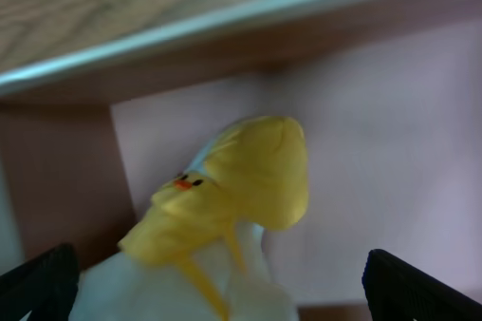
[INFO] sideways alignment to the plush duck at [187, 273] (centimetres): 1.1 left
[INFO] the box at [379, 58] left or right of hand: right
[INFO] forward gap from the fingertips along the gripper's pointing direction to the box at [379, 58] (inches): 3.1
